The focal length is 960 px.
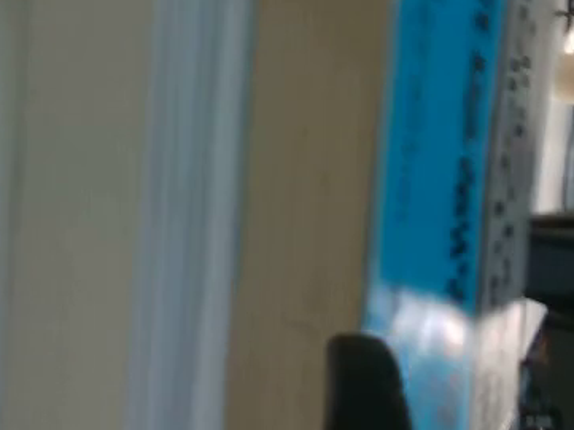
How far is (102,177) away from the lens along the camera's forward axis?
164mm

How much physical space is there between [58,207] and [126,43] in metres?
0.034

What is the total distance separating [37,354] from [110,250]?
0.094 ft

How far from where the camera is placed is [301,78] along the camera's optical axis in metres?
0.159

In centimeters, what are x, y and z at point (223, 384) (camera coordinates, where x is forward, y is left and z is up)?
(16.8, 1.1, -2.9)

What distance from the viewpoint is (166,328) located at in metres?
0.160

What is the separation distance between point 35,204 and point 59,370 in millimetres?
31

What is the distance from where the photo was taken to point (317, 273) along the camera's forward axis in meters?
0.160

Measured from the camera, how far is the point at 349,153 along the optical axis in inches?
6.18

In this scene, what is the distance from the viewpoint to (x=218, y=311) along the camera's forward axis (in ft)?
0.541

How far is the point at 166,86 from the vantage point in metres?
0.155

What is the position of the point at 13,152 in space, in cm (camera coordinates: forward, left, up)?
(17.9, 5.2, 1.2)

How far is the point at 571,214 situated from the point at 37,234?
0.259 metres

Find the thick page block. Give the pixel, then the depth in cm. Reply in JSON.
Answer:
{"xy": [310, 120], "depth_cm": 15.9}

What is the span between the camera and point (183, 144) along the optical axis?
0.157 metres
